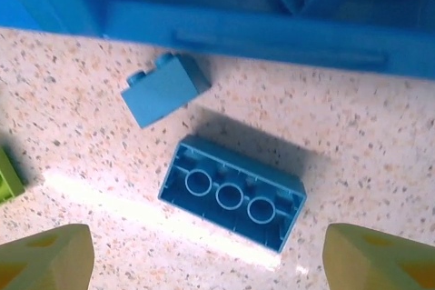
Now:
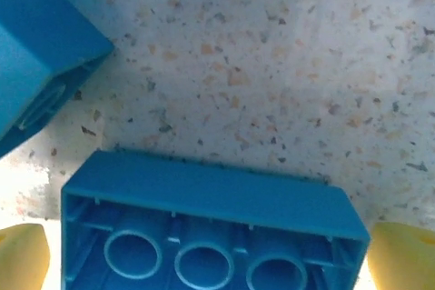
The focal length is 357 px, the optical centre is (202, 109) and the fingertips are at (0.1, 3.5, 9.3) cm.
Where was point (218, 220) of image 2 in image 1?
[242, 173]
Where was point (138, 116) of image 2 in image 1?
[212, 123]
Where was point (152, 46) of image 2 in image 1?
[228, 92]
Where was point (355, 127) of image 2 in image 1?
[316, 154]
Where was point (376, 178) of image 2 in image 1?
[322, 184]
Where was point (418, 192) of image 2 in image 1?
[342, 196]
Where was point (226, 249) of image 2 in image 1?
[241, 189]
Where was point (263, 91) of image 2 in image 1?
[275, 125]
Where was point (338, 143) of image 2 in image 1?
[306, 160]
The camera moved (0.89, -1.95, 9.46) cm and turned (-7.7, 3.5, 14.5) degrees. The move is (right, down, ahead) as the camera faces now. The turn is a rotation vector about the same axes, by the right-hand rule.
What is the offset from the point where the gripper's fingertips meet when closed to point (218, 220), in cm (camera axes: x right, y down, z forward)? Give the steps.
Same point in image 1: (242, 173)
Lens distortion: small
Corrected for the turn = (242, 173) rotated by (7.7, -3.5, -14.5) degrees = (228, 116)
Shift in y = 116 - 220 = -104 px
Pixels from centre = 116 - 109 = 7 px
Depth = (focal length * move down - pixels from centre * move ahead) / shift = (357 * (-1.95) - 7 * 9.46) / (-104) = (-696.15 - 66.22) / (-104) = -762.37 / (-104) = 7.3 cm
Right of the camera = (x - centre x) * depth / focal length = (218 - 202) * 7.3 / 357 = 0.3 cm
Down from the camera = (y - centre y) * depth / focal length = (220 - 109) * 7.3 / 357 = 2.3 cm
From the fingertips = (right, down, depth) - fingertips = (0.3, 2.3, 7.3) - (0.1, 3.5, 9.3) = (0.2, -1.2, -2.0) cm
Would the fingertips close on that exact spot? no
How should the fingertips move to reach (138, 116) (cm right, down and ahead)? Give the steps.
Same point in image 1: (212, 123)
Lens distortion: small
Corrected for the turn = (212, 123) rotated by (7.7, -3.5, -14.5) degrees = (188, 75)
Shift in x = 188 - 138 = 50 px
Pixels from centre = 188 - 202 = -14 px
Depth = (focal length * move right - pixels from centre * move ahead) / shift = (357 * 0.89 - (-14) * 9.46) / 50 = (317.73 - (-132.44)) / 50 = 450.17 / 50 = 9.0 cm
Right of the camera = (x - centre x) * depth / focal length = (138 - 202) * 9.0 / 357 = -1.6 cm
Down from the camera = (y - centre y) * depth / focal length = (116 - 109) * 9.0 / 357 = 0.2 cm
From the fingertips = (right, down, depth) - fingertips = (-1.6, 0.2, 9.0) - (0.1, 3.5, 9.3) = (-1.7, -3.3, -0.3) cm
Would the fingertips close on that exact spot? no
